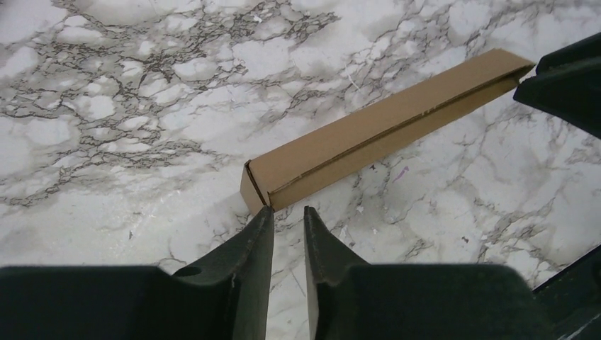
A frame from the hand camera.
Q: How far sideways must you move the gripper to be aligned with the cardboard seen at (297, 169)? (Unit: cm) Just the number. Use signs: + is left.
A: -0.4
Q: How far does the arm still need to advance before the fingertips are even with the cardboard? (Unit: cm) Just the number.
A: 2.8
